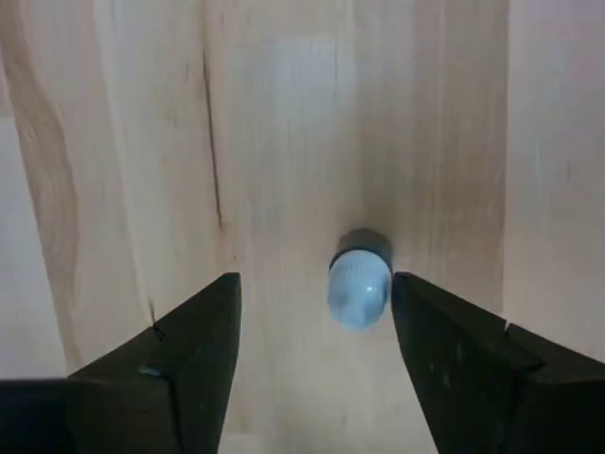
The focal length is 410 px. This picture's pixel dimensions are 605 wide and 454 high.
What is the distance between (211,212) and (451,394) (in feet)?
0.326

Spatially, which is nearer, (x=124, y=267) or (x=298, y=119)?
(x=298, y=119)

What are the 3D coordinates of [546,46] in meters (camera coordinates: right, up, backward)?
(0.069, 0.051, -0.117)

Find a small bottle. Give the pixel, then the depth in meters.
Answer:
[361,289], 0.106 meters

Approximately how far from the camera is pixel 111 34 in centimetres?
14.1

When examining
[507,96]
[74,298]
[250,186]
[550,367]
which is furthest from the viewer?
[74,298]

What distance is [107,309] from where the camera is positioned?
0.547 ft

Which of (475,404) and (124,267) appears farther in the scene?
(124,267)

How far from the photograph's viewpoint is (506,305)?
0.443 feet

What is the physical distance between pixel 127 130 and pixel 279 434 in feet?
0.432

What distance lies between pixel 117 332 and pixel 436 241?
0.432 ft

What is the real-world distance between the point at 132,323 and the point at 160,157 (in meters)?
0.070

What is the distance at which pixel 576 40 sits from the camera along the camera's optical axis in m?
0.115

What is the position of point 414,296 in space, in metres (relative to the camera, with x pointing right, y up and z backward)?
(0.025, -0.016, -0.094)

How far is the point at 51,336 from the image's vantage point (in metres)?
0.176

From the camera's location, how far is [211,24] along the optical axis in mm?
133

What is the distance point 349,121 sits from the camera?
13.2 centimetres

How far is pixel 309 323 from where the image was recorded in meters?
0.150
